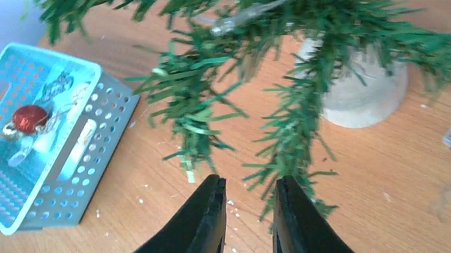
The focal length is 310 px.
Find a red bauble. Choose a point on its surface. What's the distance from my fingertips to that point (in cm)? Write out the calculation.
Where the fingertips would meet: at (253, 187), depth ≈ 9.6 cm
Red bauble: at (29, 116), depth ≈ 49.1 cm
Ahead = object depth - fingertip depth = 49.1 - 9.6 = 39.5 cm
Right of the fingertips ≈ -35.8 cm
Down from the fingertips ≈ 2.1 cm
Distance = √(ahead² + right² + down²) = √(39.5² + (-35.8)² + 2.1²) = 53.4 cm
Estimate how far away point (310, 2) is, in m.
0.158
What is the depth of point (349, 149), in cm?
28.2
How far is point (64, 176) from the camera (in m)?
0.366
